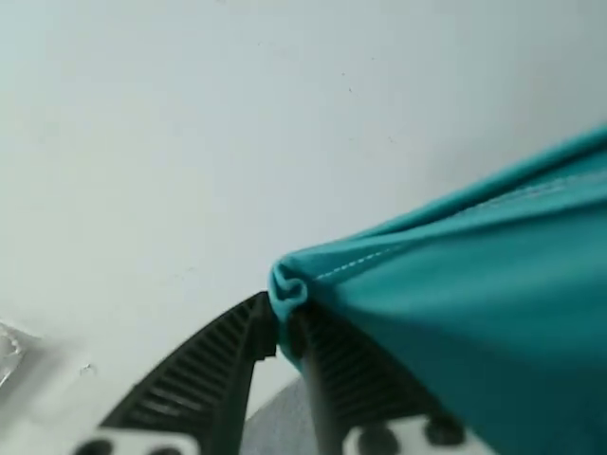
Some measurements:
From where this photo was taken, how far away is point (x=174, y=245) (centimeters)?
38.0 centimeters
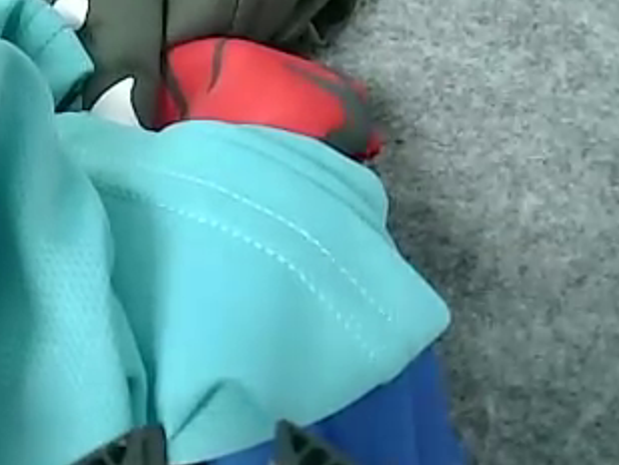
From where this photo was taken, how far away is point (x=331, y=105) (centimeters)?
20.2 centimeters
